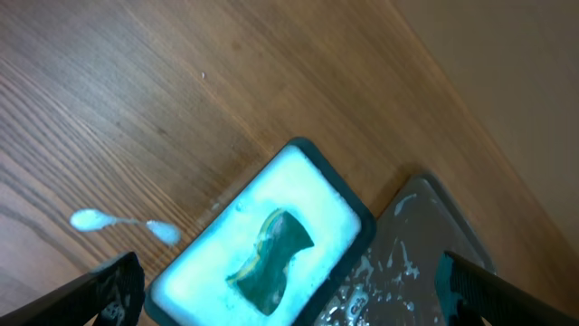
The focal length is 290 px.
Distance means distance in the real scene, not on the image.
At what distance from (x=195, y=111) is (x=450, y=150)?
1.519 feet

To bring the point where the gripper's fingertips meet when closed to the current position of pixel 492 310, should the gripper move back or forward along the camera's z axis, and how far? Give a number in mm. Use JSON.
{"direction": "back", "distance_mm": 27}

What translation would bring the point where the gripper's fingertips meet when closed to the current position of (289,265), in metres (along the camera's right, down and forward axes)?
(0.000, 0.103, 0.299)

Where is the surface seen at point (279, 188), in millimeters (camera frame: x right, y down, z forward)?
(-16, 34, 399)

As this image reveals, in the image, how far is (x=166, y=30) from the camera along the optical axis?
36.3 centimetres

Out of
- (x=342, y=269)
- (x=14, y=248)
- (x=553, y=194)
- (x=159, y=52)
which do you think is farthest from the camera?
(x=553, y=194)

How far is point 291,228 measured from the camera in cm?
40.1

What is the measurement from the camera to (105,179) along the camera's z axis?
322mm

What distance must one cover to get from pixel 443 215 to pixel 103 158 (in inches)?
21.16

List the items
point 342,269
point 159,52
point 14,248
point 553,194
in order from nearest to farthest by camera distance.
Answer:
1. point 14,248
2. point 159,52
3. point 342,269
4. point 553,194

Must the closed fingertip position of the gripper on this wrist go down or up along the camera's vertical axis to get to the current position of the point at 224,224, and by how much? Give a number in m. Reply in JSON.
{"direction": "down", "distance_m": 0.041}

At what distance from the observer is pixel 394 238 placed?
480mm

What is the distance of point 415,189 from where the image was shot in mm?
508

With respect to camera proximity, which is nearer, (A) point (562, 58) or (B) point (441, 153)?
(A) point (562, 58)

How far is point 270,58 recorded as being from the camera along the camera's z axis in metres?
0.419

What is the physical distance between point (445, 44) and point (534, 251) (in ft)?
1.619

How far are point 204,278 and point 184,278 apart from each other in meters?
0.023

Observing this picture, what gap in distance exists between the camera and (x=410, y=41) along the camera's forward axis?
21.18 inches

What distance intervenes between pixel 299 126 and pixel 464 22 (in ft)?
1.081

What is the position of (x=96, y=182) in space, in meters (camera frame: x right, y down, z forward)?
(-0.213, 0.020, 0.319)

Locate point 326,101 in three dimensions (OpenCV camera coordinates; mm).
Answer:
(54, -95, 450)

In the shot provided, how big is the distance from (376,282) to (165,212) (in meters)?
0.331

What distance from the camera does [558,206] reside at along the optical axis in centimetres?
63.3

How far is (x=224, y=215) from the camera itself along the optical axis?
367 millimetres

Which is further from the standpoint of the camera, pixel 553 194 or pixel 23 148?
pixel 553 194

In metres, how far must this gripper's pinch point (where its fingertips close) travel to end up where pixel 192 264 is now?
0.287

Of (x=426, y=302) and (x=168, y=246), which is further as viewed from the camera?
(x=426, y=302)
